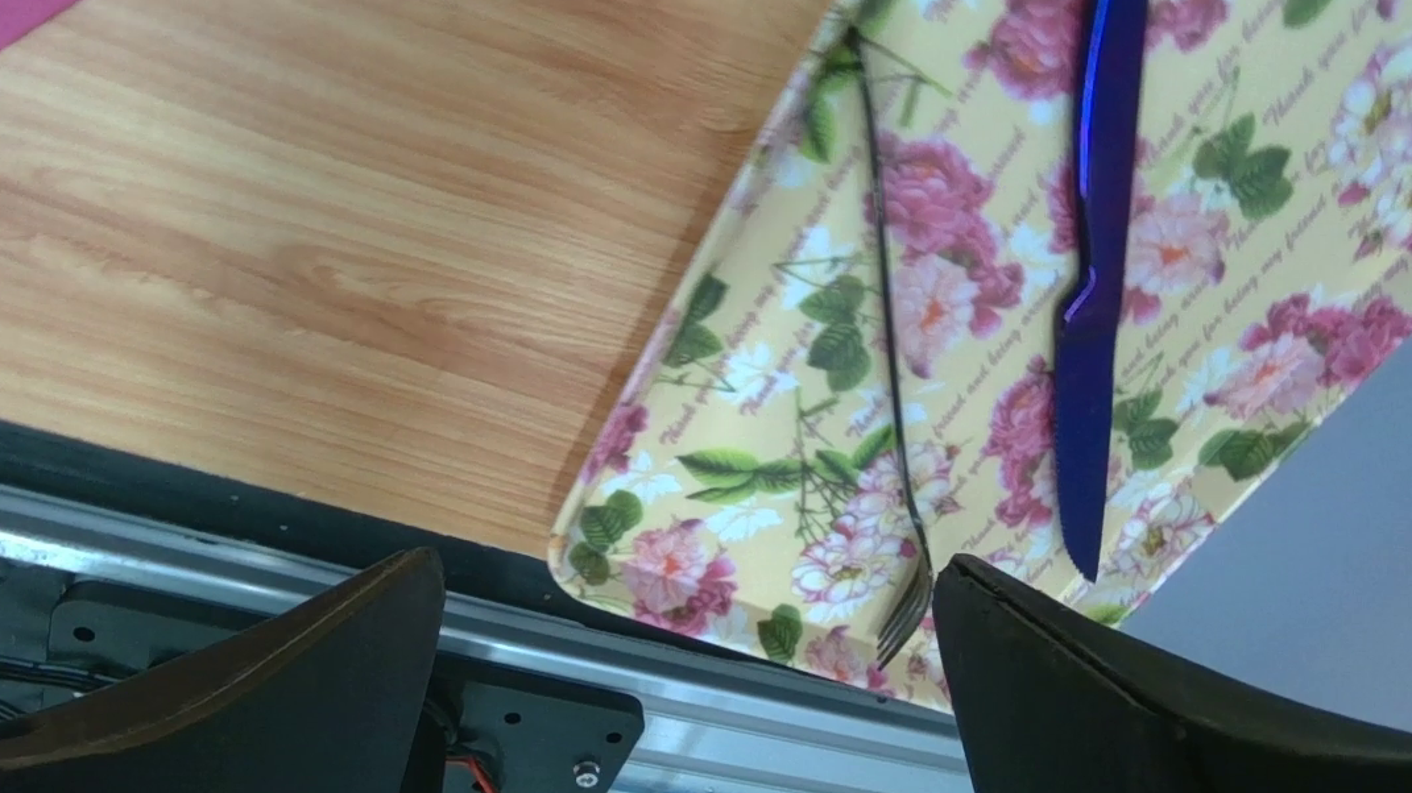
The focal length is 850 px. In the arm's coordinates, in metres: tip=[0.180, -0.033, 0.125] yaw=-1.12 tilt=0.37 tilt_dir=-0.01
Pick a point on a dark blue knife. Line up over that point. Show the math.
Dark blue knife: at (1098, 145)
Spot straight below the gripper: (621, 321)
Error right in the picture ≈ 0.131 m
Error up in the picture ≈ 0.046 m
Picture right, in the arm's axes = (cos(yaw), sin(yaw)) = (cos(-1.12), sin(-1.12)) = (0.436, -0.900)
Picture up, in the arm's axes = (-sin(yaw), cos(yaw)) = (0.900, 0.436)
Move = error right * picture right + error up * picture up = 0.131 * (0.436, -0.900) + 0.046 * (0.900, 0.436) = (0.099, -0.098) m
New position = tip + move = (0.180, -0.033) + (0.099, -0.098) = (0.279, -0.131) m
Length of the move = sqrt(0.099^2 + (-0.098)^2) = 0.139 m
Lined up to begin with (within 0.02 m)? 0.139 >= 0.02, so no
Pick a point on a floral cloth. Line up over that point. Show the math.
Floral cloth: at (1338, 175)
Spot straight below the gripper: (621, 321)
Error right in the picture ≈ 0.209 m
Error up in the picture ≈ 0.033 m
Picture right, in the arm's axes = (cos(yaw), sin(yaw)) = (cos(-1.12), sin(-1.12)) = (0.436, -0.900)
Picture up, in the arm's axes = (-sin(yaw), cos(yaw)) = (0.900, 0.436)
Move = error right * picture right + error up * picture up = 0.209 * (0.436, -0.900) + 0.033 * (0.900, 0.436) = (0.121, -0.174) m
New position = tip + move = (0.180, -0.033) + (0.121, -0.174) = (0.301, -0.207) m
Length of the move = sqrt(0.121^2 + (-0.174)^2) = 0.212 m
Lined up to begin with (within 0.02 m)? 0.212 >= 0.02, so no
